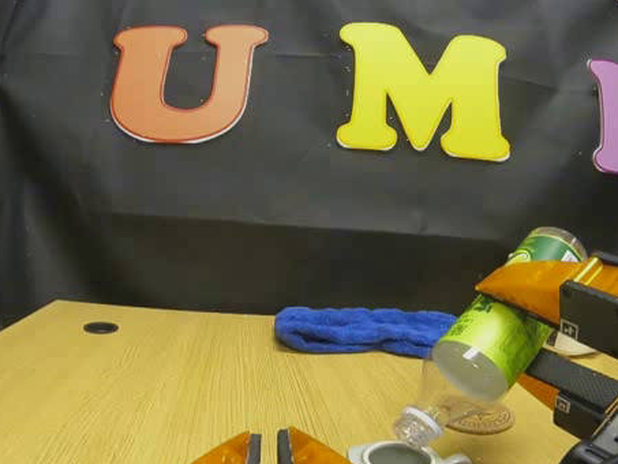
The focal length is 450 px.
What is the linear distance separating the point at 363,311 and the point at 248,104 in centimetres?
46.8

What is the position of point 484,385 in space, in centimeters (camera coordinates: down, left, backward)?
(9.6, -10.2, -21.9)

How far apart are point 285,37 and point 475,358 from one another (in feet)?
2.576

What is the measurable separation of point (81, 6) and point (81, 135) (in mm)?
368

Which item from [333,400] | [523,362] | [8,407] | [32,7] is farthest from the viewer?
[32,7]

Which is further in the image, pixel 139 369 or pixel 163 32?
pixel 163 32

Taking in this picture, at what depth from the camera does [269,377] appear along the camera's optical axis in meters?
0.485

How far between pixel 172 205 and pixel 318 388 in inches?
17.98

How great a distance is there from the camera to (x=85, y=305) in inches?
27.69

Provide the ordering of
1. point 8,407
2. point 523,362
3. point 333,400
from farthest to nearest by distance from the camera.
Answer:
point 333,400, point 8,407, point 523,362

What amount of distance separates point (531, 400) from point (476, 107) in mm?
615

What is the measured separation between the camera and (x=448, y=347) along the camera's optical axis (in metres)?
0.237

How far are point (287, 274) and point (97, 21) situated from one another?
2.394ft

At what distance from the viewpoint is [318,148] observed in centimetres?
77.7

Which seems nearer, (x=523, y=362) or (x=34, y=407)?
(x=523, y=362)

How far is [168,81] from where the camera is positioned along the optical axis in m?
0.768

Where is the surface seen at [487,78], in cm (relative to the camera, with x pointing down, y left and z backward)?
(-35.6, -37.0, -79.0)

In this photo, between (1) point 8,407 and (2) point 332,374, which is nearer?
(1) point 8,407

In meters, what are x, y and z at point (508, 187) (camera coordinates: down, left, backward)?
(-0.101, -0.386, -0.779)

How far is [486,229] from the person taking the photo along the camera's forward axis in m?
0.774

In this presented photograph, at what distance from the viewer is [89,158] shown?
2.406 ft

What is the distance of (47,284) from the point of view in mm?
736

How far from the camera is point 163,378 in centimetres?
44.5
